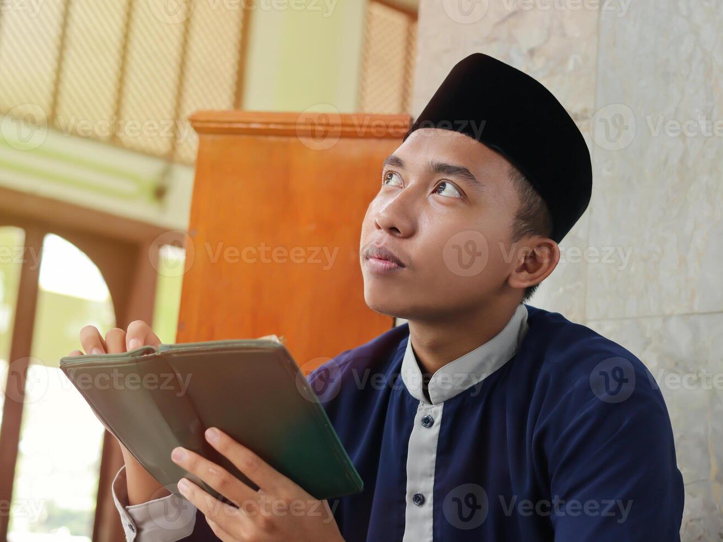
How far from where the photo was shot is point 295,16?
650 cm

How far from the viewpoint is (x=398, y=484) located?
1.46m

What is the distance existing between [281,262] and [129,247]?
389cm

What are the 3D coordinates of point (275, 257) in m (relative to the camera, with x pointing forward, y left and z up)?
(2.47, 0.28, 0.04)

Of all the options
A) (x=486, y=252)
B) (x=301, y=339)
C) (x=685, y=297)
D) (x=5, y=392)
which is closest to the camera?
(x=486, y=252)

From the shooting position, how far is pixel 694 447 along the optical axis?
68.1 inches

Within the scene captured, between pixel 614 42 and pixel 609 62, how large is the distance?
0.18 feet

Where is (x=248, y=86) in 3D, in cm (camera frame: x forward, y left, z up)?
(641, 97, 158)

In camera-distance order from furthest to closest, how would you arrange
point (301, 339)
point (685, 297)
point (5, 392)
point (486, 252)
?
point (5, 392)
point (301, 339)
point (685, 297)
point (486, 252)

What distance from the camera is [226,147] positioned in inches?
100

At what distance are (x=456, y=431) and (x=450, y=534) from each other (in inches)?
7.7

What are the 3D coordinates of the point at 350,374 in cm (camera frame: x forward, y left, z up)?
(170, 3, -23)

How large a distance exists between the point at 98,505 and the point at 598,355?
519 cm

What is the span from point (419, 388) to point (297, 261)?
1.02 metres

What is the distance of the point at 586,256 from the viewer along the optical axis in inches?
83.7

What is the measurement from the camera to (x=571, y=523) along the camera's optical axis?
45.2 inches

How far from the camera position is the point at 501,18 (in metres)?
2.52

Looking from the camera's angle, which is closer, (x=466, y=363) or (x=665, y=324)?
(x=466, y=363)

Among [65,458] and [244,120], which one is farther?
[65,458]

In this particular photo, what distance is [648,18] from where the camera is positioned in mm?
2060

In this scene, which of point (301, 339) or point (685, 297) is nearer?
point (685, 297)

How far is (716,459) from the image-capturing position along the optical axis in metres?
1.67

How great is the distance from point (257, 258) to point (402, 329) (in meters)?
0.81
